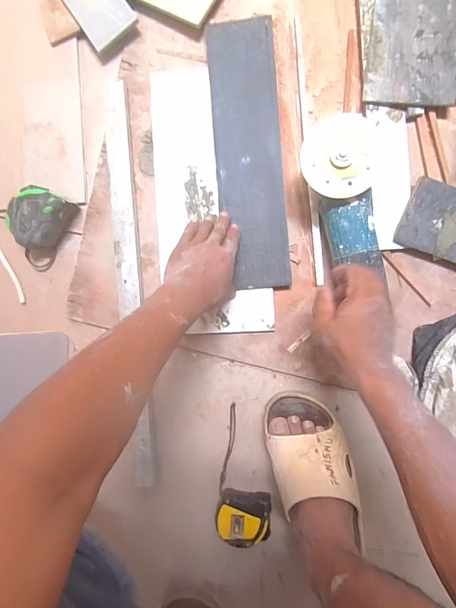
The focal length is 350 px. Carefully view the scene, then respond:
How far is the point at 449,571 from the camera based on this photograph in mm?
280

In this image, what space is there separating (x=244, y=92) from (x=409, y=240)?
1.049ft

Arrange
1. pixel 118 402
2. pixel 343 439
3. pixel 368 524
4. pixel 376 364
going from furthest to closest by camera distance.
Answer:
pixel 368 524 > pixel 343 439 > pixel 376 364 > pixel 118 402

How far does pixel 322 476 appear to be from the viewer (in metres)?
0.453

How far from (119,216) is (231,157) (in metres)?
0.188

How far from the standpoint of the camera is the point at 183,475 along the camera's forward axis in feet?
1.778

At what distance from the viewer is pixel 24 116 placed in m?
0.553

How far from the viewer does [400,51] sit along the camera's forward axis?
1.573 feet

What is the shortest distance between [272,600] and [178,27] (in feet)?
2.833

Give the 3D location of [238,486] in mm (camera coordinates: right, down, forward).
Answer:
(16, 277, 529)

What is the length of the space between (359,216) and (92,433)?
396 mm

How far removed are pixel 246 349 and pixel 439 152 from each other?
39.2 cm

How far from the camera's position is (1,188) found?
21.65 inches

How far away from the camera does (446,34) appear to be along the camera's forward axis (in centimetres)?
47.0

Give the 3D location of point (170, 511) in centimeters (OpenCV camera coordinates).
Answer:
(-9.0, 32.4, 54.5)

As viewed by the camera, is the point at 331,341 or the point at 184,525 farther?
the point at 184,525

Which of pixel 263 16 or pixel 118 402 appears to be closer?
pixel 118 402

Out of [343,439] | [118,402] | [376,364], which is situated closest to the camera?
[118,402]

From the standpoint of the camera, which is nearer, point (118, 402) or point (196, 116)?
point (118, 402)

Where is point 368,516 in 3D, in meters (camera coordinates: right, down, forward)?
(0.217, 0.329, 0.538)

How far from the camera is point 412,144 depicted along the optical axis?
50.3 cm

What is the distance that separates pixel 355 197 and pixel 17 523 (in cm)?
45.3

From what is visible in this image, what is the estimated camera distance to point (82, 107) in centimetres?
54.6
